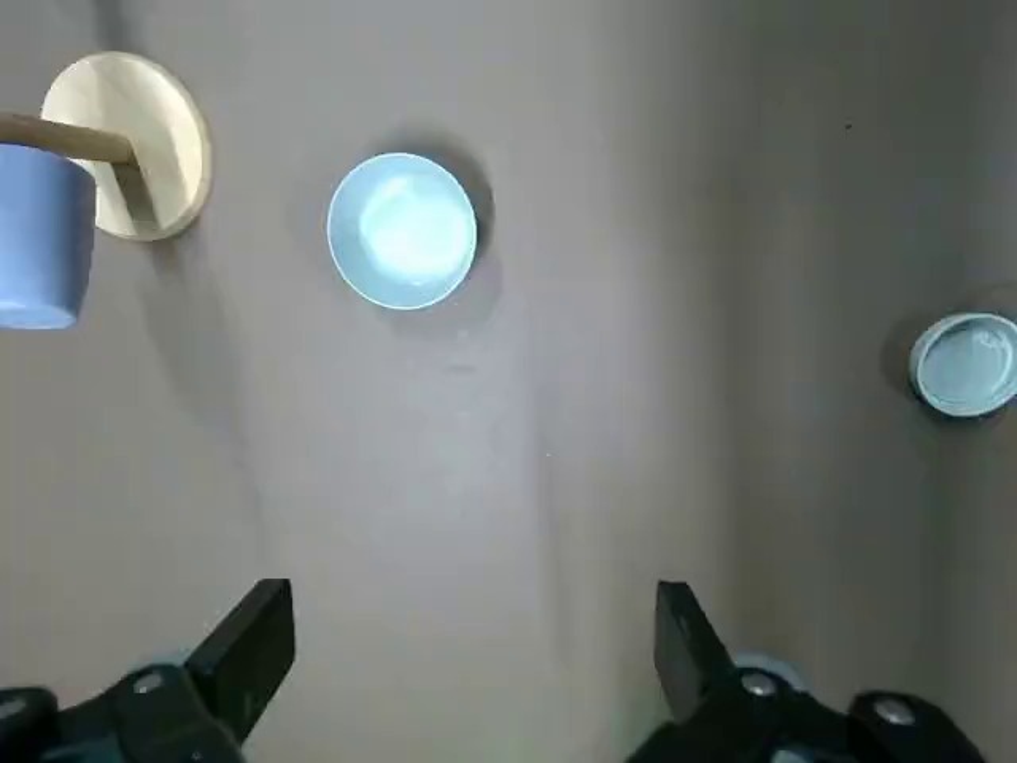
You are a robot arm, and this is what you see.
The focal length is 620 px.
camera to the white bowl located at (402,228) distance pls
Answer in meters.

Roughly 0.52 meters

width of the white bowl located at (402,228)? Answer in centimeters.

Roughly 12 centimeters

